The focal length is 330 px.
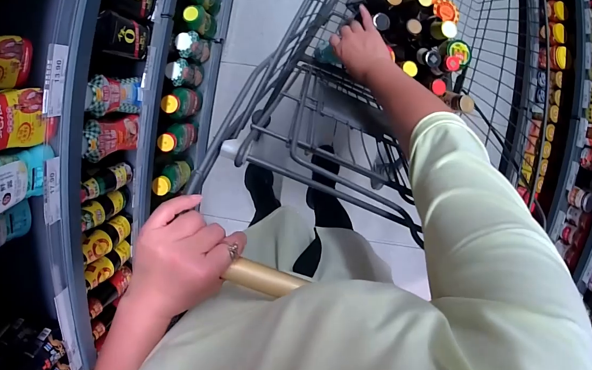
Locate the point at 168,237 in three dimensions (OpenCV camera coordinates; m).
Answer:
(-0.108, 0.045, 0.265)

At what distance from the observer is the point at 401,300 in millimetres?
219

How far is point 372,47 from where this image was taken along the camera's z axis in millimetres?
462

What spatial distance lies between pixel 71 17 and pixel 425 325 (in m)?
0.53

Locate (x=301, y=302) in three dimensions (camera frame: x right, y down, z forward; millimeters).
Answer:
(6, 85, 230)

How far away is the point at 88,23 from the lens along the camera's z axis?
0.35m

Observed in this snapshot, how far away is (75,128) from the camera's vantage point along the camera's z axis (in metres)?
0.39

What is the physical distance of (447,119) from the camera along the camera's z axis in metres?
0.30

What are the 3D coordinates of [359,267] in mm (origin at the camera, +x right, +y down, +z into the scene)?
(102, 128, 504)

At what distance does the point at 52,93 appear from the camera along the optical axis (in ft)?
1.11

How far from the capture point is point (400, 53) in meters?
0.62

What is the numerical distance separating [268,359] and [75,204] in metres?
0.40

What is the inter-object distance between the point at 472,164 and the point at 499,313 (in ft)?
0.46

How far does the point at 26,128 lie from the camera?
310 mm

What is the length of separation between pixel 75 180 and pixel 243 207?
2.835 feet

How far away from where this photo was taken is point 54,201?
38.9 centimetres
